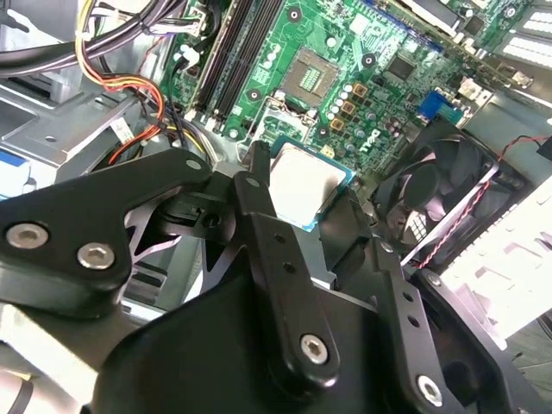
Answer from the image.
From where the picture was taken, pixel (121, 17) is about 24cm away.
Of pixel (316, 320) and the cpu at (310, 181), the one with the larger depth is the cpu at (310, 181).
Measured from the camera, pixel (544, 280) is 47cm away.
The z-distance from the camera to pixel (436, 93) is 31cm.
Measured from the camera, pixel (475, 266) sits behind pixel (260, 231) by 13cm.
